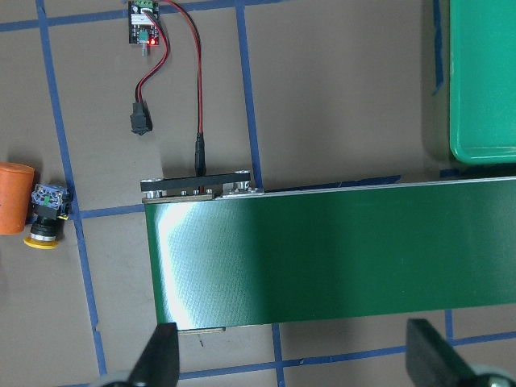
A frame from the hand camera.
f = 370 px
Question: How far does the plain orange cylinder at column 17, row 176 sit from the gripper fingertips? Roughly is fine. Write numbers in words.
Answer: forty-two centimetres

